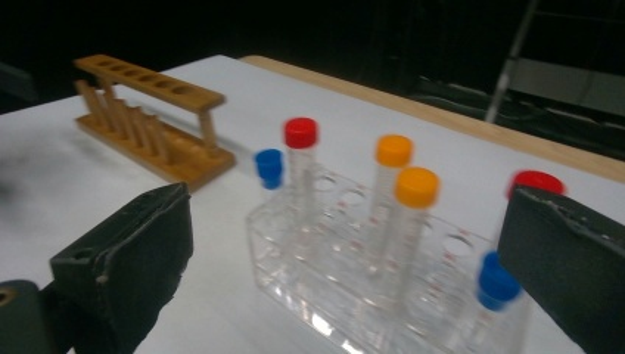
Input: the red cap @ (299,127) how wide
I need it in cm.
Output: 1.7
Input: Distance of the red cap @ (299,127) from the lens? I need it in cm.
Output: 18.2
